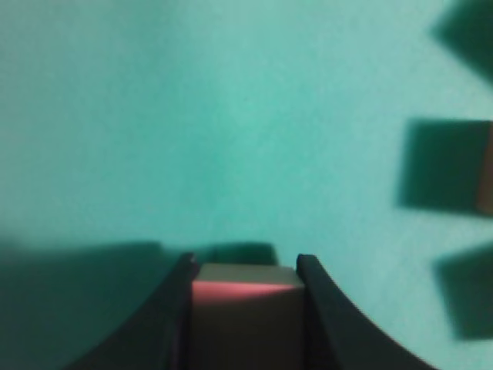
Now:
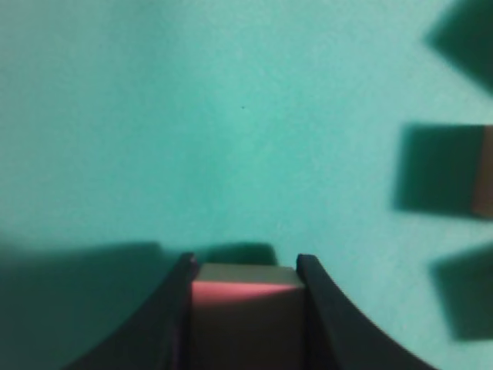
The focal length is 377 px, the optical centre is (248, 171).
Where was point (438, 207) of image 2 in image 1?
[442, 204]
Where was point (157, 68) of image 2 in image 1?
[156, 59]
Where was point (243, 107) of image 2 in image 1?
[244, 101]
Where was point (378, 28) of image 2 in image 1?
[384, 20]
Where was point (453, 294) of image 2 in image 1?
[456, 293]
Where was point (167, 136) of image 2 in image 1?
[166, 129]
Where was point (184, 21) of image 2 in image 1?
[184, 11]
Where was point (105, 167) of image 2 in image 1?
[102, 161]
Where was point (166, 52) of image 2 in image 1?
[165, 43]
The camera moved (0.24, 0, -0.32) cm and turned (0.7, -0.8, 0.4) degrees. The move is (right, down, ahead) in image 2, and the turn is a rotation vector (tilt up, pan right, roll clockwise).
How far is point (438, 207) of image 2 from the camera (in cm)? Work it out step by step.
Match in image 1: (442, 204)
Lens distortion: small
Without the rotation = (442, 204) rotated by (-0.7, 0.8, -0.4) degrees = (449, 208)
Disparity in x = 449 - 438 = 11 px
Pixels from centre = 449 - 248 = 201 px
Depth = (focal length × move right - pixels from centre × move ahead) / disparity = (377 × 0.24 - 201 × (-0.32)) / 11 = (90.48 - (-64.32)) / 11 = 154.8 / 11 = 14.1 cm
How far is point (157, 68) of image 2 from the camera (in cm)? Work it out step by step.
Match in image 1: (156, 59)
Lens distortion: small
Without the rotation = (156, 59) rotated by (-0.7, 0.8, -0.4) degrees = (161, 65)
Disparity in x = 161 - 157 = 4 px, too small to triangulate
Estimated depth ≈ 13.2 cm
